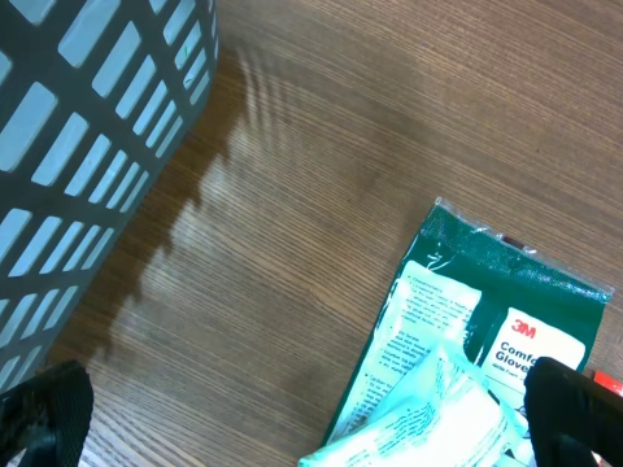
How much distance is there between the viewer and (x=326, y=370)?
0.897ft

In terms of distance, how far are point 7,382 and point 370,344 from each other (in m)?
0.20

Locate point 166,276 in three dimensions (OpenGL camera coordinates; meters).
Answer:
(-0.095, -0.028, -0.276)

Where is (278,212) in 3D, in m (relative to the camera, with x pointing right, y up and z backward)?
(-0.022, 0.014, -0.284)

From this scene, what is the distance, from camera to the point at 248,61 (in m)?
0.29

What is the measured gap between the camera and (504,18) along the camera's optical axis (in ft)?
1.01

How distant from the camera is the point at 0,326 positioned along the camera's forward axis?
0.17 meters

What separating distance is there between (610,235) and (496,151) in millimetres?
99

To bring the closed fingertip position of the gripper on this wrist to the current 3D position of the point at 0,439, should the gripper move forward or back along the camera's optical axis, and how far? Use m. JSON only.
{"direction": "back", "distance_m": 0.033}

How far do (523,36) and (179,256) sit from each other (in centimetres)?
29.1

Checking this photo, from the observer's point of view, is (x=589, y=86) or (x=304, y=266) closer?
(x=304, y=266)

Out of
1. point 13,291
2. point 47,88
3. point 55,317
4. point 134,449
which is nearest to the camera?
point 47,88

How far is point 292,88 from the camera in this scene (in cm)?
29.4

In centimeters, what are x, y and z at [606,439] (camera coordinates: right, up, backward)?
(4.8, -3.4, -6.8)

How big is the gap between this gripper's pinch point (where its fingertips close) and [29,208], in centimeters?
11.3

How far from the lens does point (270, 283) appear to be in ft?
0.91

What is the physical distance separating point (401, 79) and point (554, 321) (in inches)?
7.59

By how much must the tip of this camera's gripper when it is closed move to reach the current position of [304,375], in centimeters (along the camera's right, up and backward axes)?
(-0.4, -5.8, -17.7)

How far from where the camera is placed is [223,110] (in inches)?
11.43

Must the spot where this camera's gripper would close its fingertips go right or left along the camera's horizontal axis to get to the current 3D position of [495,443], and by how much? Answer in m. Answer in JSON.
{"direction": "right", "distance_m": 0.099}

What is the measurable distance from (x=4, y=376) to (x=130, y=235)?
0.11 metres

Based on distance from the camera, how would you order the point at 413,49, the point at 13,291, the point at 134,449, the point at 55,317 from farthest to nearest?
1. the point at 413,49
2. the point at 134,449
3. the point at 55,317
4. the point at 13,291

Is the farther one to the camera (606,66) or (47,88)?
(606,66)

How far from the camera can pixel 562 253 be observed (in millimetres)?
288

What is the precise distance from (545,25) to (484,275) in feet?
0.64

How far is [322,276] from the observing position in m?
0.28

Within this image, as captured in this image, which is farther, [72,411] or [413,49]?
[413,49]
